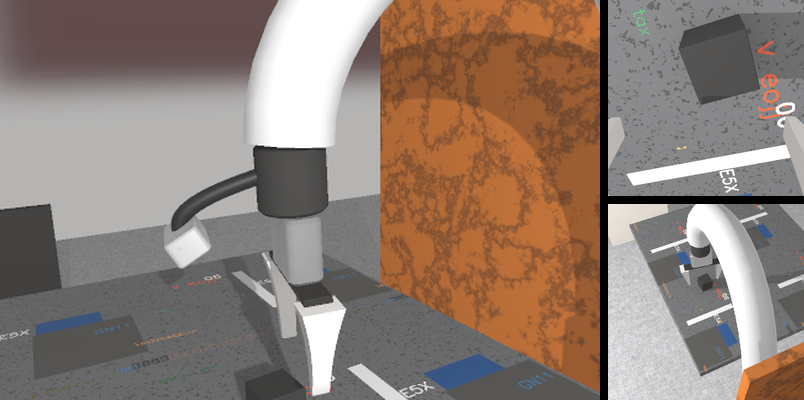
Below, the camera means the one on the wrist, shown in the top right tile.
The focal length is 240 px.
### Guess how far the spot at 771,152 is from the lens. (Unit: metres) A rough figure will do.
0.25 metres from the camera.

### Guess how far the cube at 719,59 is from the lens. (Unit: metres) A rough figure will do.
0.15 metres from the camera.

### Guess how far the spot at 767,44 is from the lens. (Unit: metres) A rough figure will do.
0.19 metres from the camera.

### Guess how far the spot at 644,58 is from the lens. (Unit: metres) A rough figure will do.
0.19 metres from the camera.

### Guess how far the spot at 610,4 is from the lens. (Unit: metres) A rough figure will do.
0.17 metres from the camera.

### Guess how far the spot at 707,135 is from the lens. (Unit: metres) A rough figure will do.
0.23 metres from the camera.

